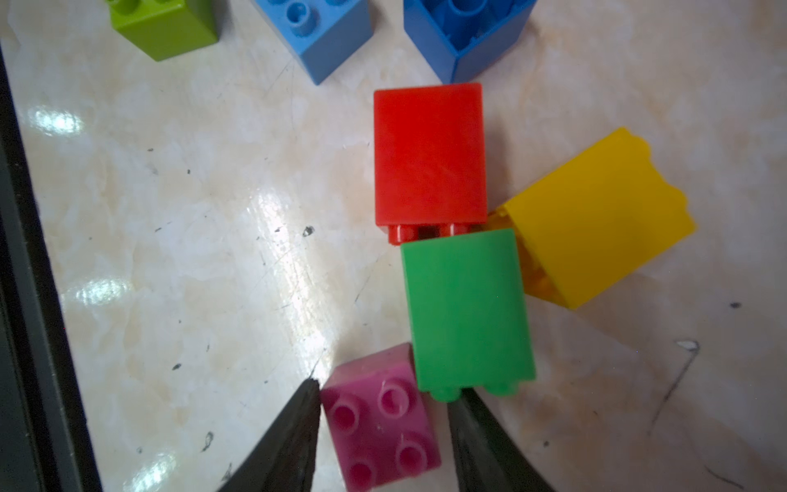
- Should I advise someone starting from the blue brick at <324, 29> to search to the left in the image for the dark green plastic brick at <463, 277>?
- No
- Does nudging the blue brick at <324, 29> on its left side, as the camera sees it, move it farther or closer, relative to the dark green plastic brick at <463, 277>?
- Closer
